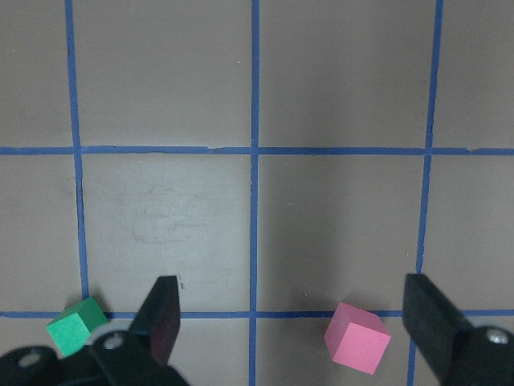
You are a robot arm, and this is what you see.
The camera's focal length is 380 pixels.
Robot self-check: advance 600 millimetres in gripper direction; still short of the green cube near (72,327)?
no

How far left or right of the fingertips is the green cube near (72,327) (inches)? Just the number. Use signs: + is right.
-10.5

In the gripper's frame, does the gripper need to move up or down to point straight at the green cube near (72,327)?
down

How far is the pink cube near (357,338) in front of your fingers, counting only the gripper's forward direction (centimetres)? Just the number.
29.2

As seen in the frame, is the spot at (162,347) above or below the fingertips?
below

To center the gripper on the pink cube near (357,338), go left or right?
right

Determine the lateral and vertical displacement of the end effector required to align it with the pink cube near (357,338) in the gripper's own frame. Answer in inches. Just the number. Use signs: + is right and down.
[4.1, 8.5]

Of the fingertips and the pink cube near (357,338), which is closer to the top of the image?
the fingertips

